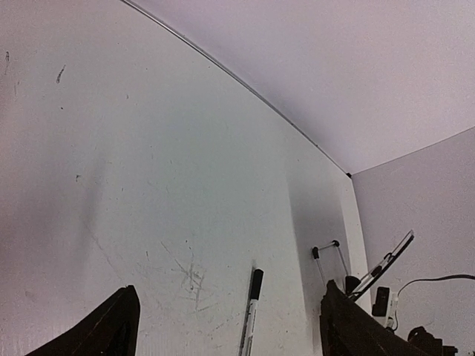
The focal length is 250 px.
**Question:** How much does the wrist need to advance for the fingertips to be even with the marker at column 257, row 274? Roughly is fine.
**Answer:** I'd say 17cm.

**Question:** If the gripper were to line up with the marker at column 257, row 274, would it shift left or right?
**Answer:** Right, I think.

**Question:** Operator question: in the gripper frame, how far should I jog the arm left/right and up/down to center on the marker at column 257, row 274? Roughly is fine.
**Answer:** Move the gripper 3cm right and 17cm down.

